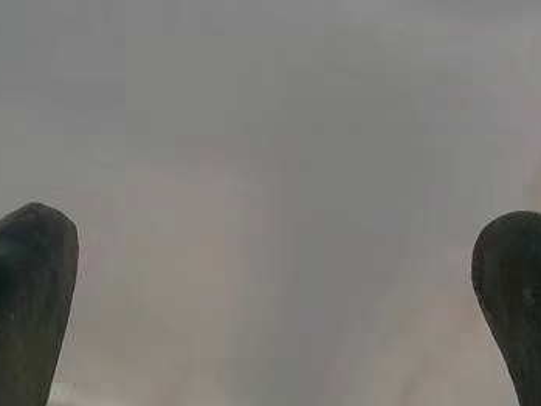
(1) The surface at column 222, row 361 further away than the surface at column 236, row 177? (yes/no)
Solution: Yes.
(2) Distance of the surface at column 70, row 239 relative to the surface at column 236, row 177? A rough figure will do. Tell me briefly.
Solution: It comes to 19 cm.
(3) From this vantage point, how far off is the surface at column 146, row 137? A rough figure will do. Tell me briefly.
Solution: Roughly 28 cm.
